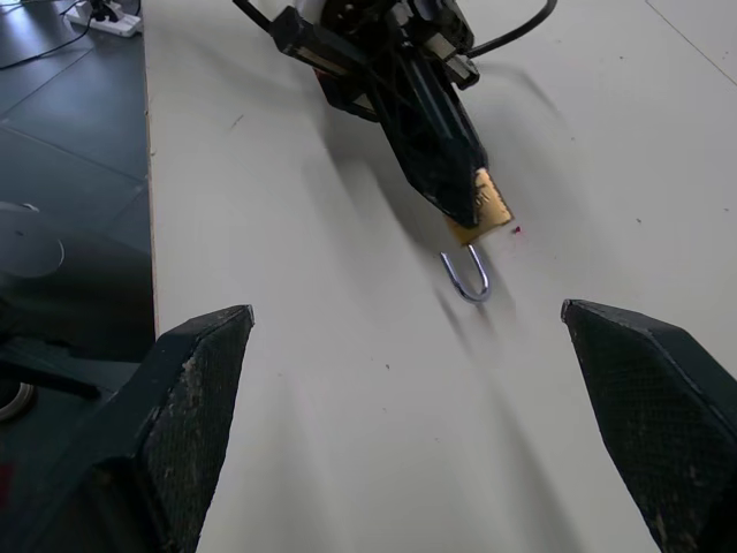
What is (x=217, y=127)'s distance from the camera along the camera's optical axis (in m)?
0.24

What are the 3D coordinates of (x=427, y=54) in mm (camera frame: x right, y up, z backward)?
(24, 89, -177)

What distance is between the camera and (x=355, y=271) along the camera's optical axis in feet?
0.65

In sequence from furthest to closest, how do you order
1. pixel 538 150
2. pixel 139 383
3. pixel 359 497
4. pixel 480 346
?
pixel 538 150, pixel 480 346, pixel 359 497, pixel 139 383

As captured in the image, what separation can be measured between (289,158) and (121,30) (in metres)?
1.22

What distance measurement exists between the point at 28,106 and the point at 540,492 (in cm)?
131.2

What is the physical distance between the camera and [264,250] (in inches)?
7.88

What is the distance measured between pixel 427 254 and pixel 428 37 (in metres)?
0.09

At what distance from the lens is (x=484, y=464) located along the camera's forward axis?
0.16m

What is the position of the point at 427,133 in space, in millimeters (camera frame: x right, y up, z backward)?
(23, 54, -167)

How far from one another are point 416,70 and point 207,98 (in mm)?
136

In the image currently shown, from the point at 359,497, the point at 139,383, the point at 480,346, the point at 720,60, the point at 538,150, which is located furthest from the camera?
the point at 720,60

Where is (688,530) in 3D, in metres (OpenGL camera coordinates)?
(0.046, -0.036, -0.065)

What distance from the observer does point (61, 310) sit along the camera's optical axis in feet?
1.01

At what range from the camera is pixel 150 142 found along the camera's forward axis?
0.23 metres

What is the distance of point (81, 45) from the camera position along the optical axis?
3.727ft

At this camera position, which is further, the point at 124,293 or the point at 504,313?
the point at 124,293

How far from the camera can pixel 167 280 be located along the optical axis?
0.19 meters

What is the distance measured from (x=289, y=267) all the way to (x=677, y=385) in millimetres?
154

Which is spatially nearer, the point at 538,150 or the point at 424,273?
the point at 424,273

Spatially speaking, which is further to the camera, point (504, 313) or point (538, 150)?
point (538, 150)

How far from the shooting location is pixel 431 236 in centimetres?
21.4

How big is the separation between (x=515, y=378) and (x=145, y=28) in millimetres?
298
